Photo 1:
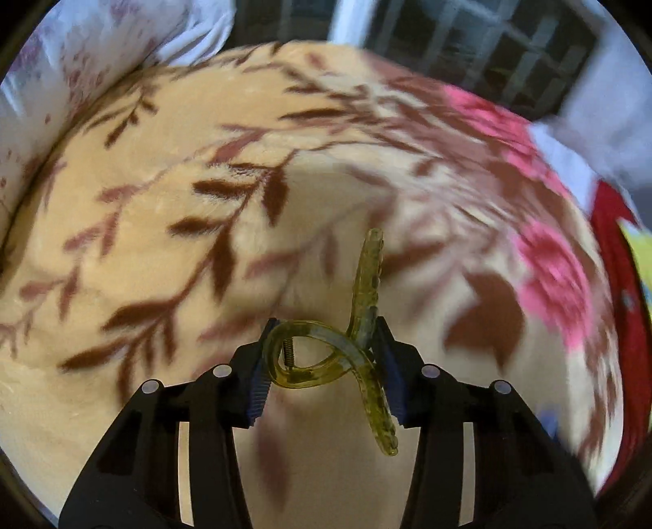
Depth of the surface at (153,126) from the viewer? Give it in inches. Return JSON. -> {"result_in": 7.5}
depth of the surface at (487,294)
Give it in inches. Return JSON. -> {"result_in": 7.1}
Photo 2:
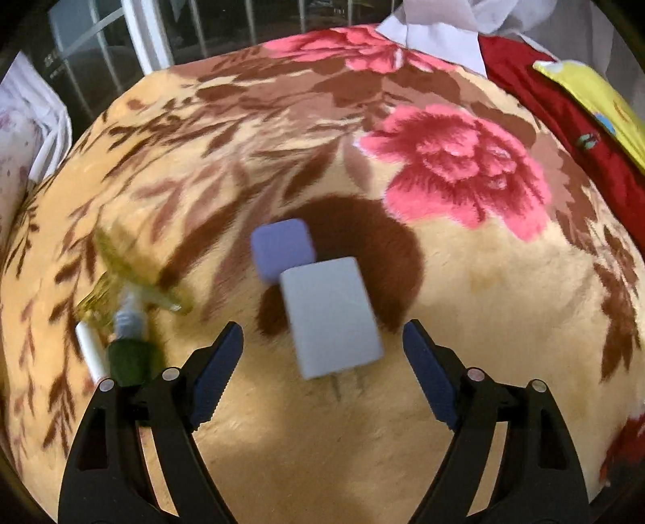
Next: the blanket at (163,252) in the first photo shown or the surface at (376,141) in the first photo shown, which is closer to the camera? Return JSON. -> {"result": "blanket at (163,252) in the first photo shown"}
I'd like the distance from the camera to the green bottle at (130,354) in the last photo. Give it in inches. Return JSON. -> {"result_in": 3.7}
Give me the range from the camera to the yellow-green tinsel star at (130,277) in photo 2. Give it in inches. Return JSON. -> {"result_in": 4.3}
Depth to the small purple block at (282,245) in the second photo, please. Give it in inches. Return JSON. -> {"result_in": 5.0}
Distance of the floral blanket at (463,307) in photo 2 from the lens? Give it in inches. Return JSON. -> {"result_in": 5.0}
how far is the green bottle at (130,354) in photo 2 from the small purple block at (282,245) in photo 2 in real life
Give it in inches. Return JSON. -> {"result_in": 4.1}
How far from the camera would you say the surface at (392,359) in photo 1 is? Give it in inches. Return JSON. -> {"result_in": 3.4}
